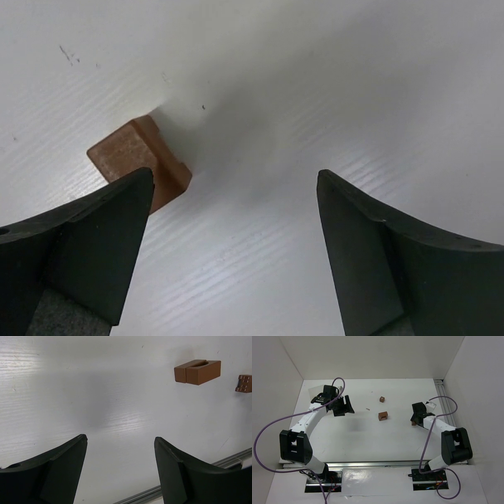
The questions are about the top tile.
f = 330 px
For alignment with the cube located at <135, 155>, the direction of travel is left.
